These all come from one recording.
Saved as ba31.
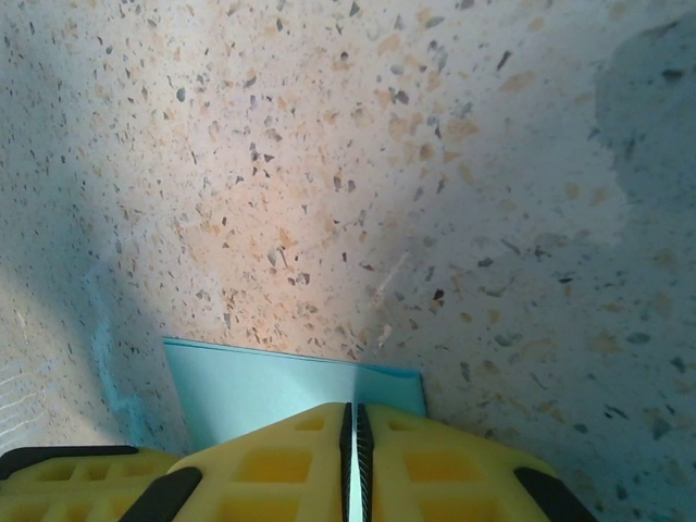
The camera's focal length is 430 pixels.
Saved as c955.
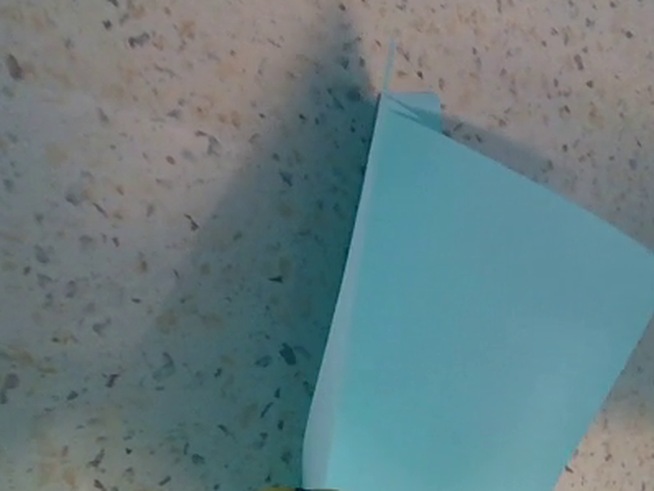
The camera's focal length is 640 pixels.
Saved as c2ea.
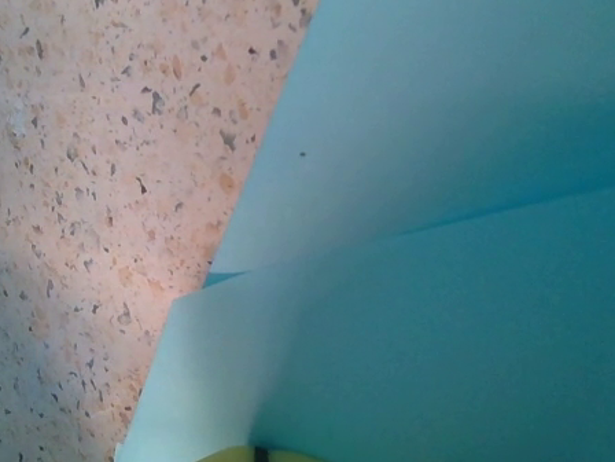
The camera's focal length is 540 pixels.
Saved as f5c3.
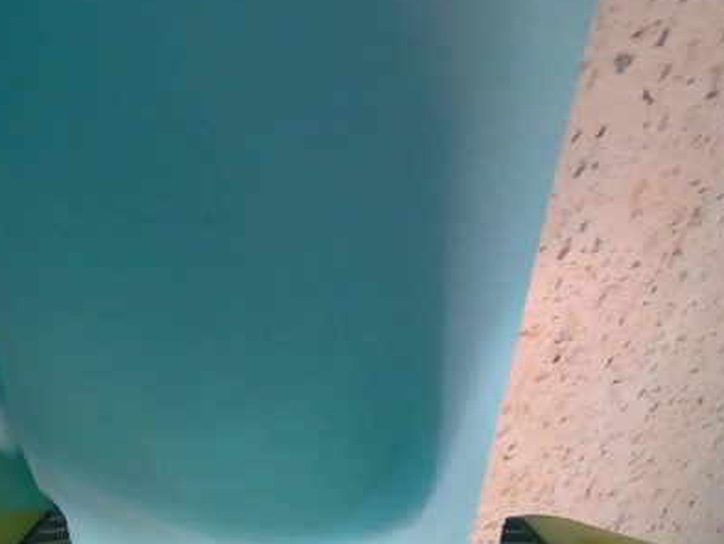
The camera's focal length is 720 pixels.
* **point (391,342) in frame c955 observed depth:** 142 mm.
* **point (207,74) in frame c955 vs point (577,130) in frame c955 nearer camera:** Point (207,74) in frame c955.
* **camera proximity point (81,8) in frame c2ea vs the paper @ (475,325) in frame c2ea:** The paper @ (475,325) in frame c2ea.
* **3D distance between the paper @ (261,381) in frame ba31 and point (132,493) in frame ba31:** 57 mm.
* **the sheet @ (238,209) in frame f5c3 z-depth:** 90 mm.
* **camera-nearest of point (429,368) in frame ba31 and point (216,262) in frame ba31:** Point (429,368) in frame ba31.
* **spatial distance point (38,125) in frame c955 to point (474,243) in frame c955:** 98 mm.
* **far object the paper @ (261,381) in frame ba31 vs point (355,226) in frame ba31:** The paper @ (261,381) in frame ba31.
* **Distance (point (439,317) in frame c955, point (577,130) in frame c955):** 80 mm.
